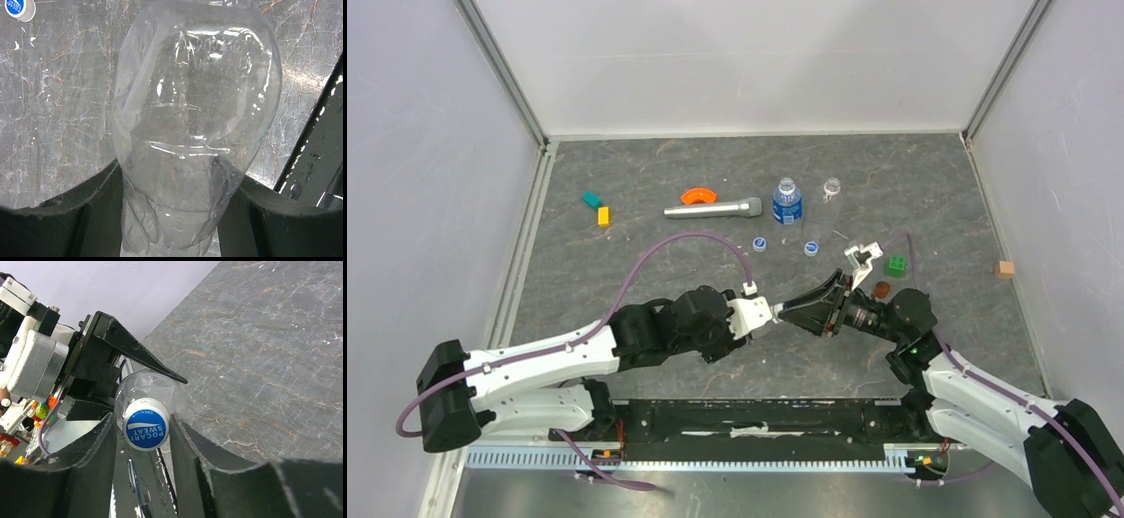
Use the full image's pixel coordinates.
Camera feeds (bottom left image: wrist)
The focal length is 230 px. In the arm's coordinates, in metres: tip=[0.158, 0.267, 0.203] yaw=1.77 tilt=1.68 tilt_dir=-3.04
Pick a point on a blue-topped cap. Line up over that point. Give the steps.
Blue-topped cap: at (146, 431)
Spot straight below the gripper: (143, 416)
Gap right in the image ≈ 0.003 m
Gap up in the image ≈ -0.014 m
Image right, in the arm's axes = (cos(yaw), sin(yaw)) = (cos(1.77), sin(1.77)) = (-0.198, 0.980)
Image up, in the arm's axes = (-sin(yaw), cos(yaw)) = (-0.980, -0.198)
Move = gap right × image right + gap up × image up = 0.003 × (-0.198, 0.980) + (-0.014) × (-0.980, -0.198) = (0.013, 0.006) m
Target = tip + move = (0.158, 0.267) + (0.013, 0.006) = (0.171, 0.273) m
Length of the move = √(0.013² + 0.006²) = 0.014 m
Lined up before the move (within 0.02 m)? 0.014 < 0.02, so yes
